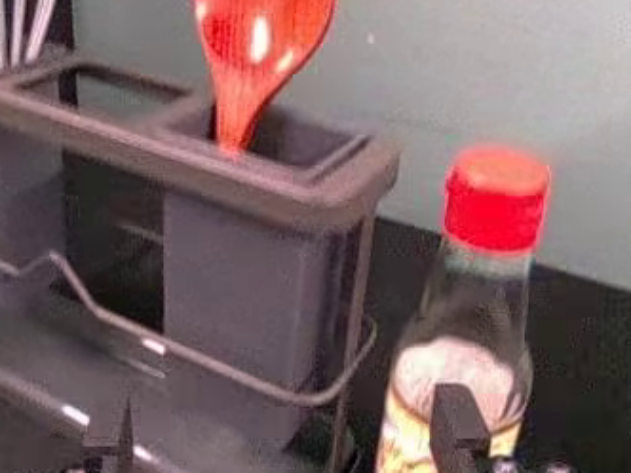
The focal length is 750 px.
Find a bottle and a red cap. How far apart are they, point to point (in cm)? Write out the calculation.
Bottle: at (466, 335), depth ≈ 24.1 cm
Red cap: at (495, 183), depth ≈ 21.9 cm
Offset across the image ≈ 5.0 cm
Depth offset = 24.1 - 21.9 = 2.2 cm
Total distance = √(offset across the image² + depth offset²) = √(5.0² + 2.2²) = 5.5 cm
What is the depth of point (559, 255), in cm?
79.7
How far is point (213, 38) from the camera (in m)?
0.289
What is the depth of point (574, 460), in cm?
34.5
